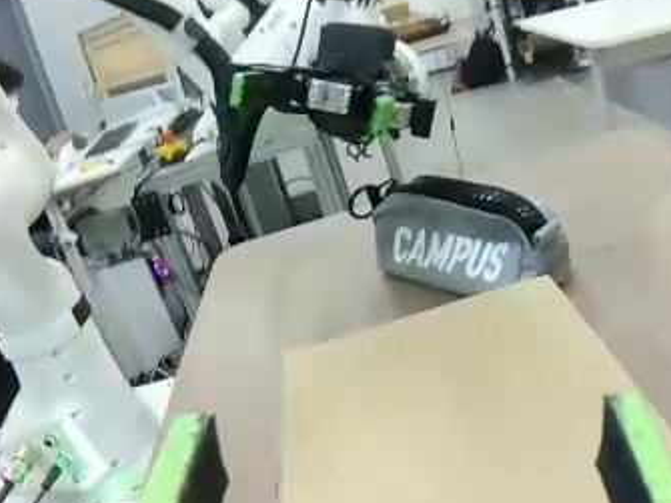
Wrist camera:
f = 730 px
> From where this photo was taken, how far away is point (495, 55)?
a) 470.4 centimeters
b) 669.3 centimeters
a
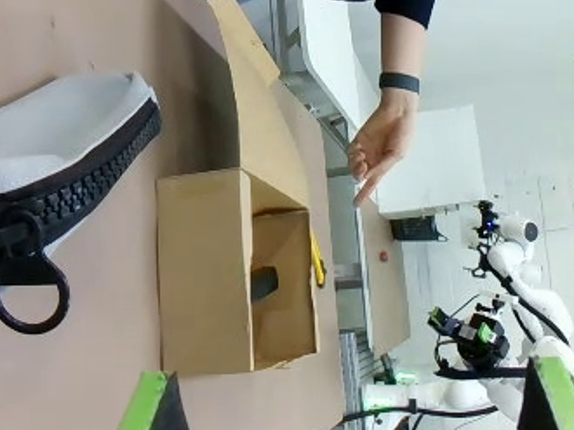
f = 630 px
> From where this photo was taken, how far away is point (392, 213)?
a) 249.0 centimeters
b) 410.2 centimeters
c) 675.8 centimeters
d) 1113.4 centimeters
a
